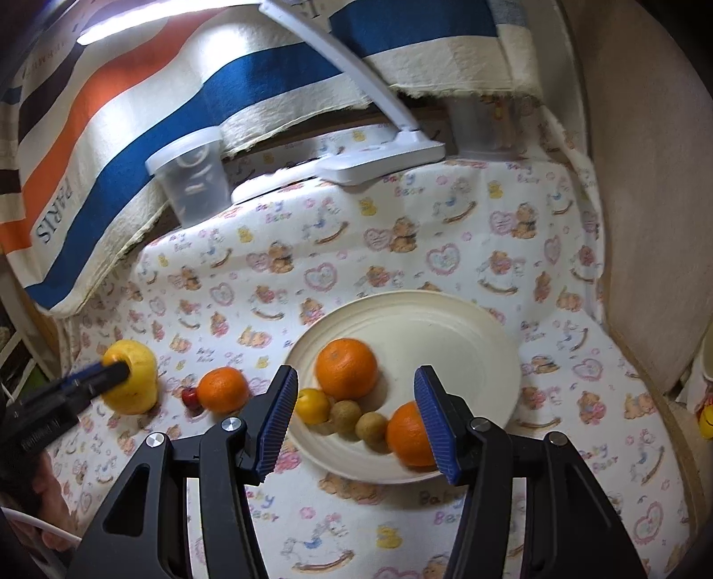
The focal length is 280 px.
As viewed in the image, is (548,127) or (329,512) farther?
(548,127)

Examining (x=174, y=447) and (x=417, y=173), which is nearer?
(x=174, y=447)

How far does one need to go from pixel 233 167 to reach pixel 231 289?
0.188 metres

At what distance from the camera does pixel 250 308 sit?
0.318 metres

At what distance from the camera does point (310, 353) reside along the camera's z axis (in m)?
0.254

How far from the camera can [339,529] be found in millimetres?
128

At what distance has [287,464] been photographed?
17.6 cm

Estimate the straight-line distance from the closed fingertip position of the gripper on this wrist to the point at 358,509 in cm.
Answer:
9.9

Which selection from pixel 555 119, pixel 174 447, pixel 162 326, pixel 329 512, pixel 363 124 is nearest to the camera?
pixel 174 447

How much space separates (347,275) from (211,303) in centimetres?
18.3

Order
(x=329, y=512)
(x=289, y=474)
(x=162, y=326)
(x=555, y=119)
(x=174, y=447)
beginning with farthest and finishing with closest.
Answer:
(x=162, y=326), (x=555, y=119), (x=289, y=474), (x=329, y=512), (x=174, y=447)

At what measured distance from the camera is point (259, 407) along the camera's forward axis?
0.085 metres

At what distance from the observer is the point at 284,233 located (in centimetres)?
26.9

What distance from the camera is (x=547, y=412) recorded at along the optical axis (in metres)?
0.167

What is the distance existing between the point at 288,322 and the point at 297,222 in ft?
0.383

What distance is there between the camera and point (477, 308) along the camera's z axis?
235mm

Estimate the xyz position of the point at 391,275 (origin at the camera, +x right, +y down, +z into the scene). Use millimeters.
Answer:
(37, -27, 288)

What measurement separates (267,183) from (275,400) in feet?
0.906

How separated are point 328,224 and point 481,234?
0.510 ft

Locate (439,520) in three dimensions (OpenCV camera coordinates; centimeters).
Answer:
(5.0, 13.5, 12.1)

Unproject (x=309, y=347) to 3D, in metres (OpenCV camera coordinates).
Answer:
(-0.045, 0.045, 0.256)

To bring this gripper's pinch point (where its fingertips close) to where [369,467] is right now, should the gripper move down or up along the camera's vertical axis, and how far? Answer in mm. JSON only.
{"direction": "down", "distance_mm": 74}

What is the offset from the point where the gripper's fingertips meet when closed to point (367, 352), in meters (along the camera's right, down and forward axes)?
(0.007, 0.003, 0.074)

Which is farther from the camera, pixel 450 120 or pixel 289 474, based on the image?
pixel 450 120

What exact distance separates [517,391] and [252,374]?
24.5 centimetres

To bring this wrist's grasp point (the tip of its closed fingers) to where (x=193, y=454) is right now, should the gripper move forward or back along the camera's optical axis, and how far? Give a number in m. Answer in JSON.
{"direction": "back", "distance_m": 0.066}

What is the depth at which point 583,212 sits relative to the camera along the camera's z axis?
8.71 inches
